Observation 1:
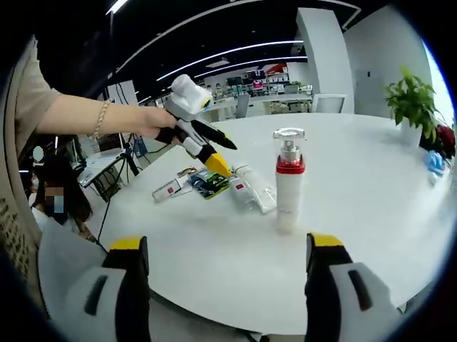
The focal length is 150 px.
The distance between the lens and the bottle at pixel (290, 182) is 176 mm.
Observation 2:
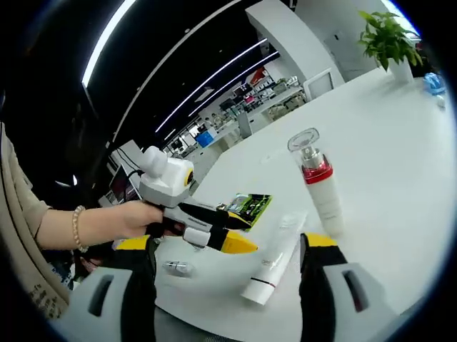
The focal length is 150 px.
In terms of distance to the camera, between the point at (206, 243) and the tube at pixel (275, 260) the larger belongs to the tube at pixel (275, 260).
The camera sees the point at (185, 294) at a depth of 245 mm.
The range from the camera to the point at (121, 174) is 569 mm.
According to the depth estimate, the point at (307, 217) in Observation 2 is 245 mm from the camera.
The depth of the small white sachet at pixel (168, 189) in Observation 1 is 397 mm.
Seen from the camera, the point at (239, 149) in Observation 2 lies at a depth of 1036 mm.
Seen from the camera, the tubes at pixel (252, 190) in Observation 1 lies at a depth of 306 mm.
